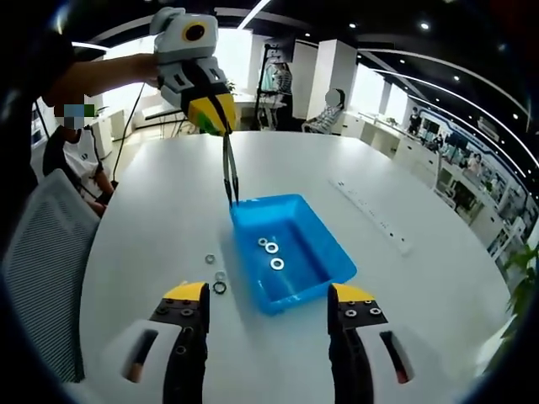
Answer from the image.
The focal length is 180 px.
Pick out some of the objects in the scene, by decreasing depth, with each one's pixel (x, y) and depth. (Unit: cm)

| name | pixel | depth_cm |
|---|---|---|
| white cabinet | [353, 126] | 279.5 |
| white power strip | [402, 243] | 30.0 |
| metal washer | [270, 247] | 26.4 |
| blue plastic tray | [309, 258] | 25.6 |
| metal washer | [277, 263] | 24.3 |
| metal washer | [220, 276] | 21.7 |

